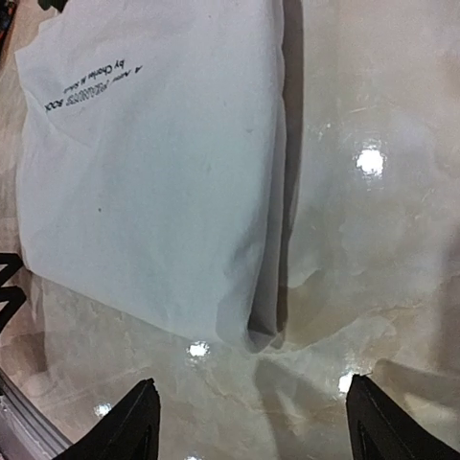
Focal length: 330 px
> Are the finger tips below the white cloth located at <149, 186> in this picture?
Yes.
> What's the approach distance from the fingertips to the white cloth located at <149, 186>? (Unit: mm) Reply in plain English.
To be level with the white cloth located at <149, 186>, the gripper must still advance 89 millimetres.
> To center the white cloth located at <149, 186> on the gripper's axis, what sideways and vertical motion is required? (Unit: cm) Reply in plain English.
The alignment correction needed for the white cloth located at <149, 186> in the tool frame is 5.1 centimetres left and 4.0 centimetres up.
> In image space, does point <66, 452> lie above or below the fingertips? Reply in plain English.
Point <66, 452> appears below the fingertips in the camera image.
